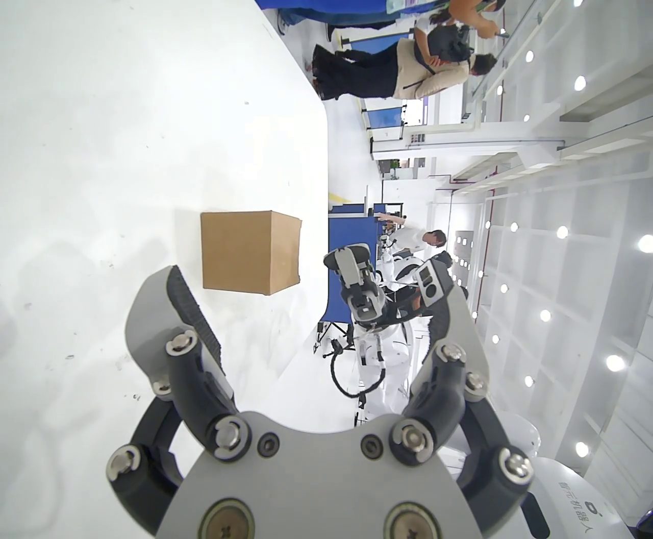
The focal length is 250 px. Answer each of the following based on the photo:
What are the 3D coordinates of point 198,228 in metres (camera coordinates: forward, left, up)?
(0.248, 0.123, 0.049)

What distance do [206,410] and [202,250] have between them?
0.724 feet

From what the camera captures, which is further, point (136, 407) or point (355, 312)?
point (355, 312)

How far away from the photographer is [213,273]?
0.25 metres

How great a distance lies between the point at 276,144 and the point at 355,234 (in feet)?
2.99

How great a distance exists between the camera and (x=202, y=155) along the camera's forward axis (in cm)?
24.6

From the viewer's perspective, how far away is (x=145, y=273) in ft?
0.64

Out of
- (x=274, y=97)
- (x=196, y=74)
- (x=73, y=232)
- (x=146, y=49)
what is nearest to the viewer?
(x=73, y=232)

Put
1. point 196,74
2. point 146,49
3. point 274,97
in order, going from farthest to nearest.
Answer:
point 274,97
point 196,74
point 146,49

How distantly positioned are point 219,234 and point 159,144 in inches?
3.53

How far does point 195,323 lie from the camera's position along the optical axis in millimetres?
88

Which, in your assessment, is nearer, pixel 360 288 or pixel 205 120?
pixel 205 120

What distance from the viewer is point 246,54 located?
0.30 metres

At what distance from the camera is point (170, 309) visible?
3.23 inches

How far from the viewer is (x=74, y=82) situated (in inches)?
5.22

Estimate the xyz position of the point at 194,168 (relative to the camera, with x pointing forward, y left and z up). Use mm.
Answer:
(237, 123, 106)

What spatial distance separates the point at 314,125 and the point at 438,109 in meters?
6.93

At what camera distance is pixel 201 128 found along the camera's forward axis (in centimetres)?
24.2

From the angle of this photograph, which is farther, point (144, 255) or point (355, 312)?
point (355, 312)

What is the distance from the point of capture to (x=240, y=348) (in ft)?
1.10

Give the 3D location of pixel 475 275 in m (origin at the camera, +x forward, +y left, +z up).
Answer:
(6.838, -4.478, 0.020)

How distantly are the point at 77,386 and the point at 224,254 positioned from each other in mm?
150

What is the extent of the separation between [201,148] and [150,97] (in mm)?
62
